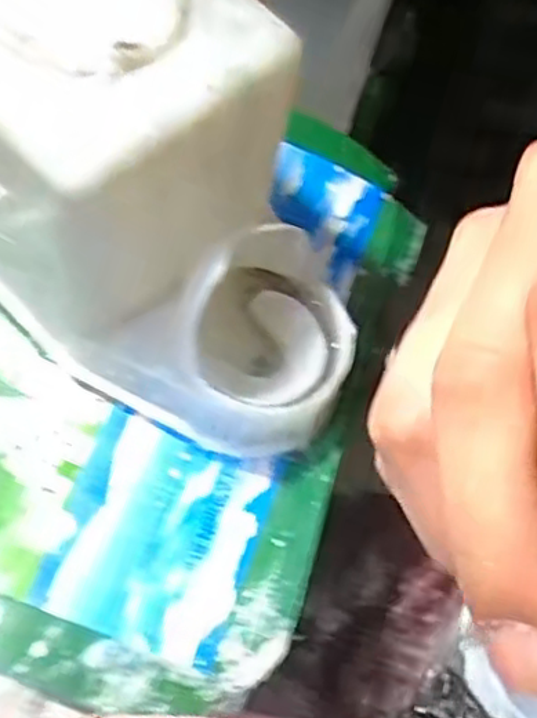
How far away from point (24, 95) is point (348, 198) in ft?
0.867

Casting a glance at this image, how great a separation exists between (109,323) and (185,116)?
0.380ft

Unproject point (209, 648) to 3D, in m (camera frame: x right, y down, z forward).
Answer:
(-0.028, 0.134, 0.383)

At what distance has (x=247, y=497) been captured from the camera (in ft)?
1.396

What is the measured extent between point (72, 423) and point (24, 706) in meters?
0.135

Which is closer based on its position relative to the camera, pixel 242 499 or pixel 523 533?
pixel 523 533

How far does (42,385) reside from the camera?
1.414ft

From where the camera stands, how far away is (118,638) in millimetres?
378

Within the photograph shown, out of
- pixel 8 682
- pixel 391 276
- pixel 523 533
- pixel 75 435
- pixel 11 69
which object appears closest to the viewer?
pixel 523 533

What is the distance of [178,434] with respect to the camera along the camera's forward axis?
42.9 centimetres

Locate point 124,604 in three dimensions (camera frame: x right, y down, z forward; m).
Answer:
(-0.068, 0.115, 0.388)

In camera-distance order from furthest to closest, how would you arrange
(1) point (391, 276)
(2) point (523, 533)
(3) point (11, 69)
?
(1) point (391, 276), (3) point (11, 69), (2) point (523, 533)

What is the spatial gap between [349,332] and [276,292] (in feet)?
0.193

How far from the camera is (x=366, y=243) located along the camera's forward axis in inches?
20.47

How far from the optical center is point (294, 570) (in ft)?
1.291

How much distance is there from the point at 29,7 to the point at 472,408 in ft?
0.929

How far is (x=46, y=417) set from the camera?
42.5 centimetres

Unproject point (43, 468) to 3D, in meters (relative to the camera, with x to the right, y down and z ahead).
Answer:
(-0.113, 0.055, 0.413)

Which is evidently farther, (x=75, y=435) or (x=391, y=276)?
(x=391, y=276)

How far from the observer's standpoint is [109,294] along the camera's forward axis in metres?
0.386

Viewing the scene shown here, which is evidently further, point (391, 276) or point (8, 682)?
point (391, 276)

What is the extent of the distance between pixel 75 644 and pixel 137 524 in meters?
0.064

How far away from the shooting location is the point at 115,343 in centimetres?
39.5
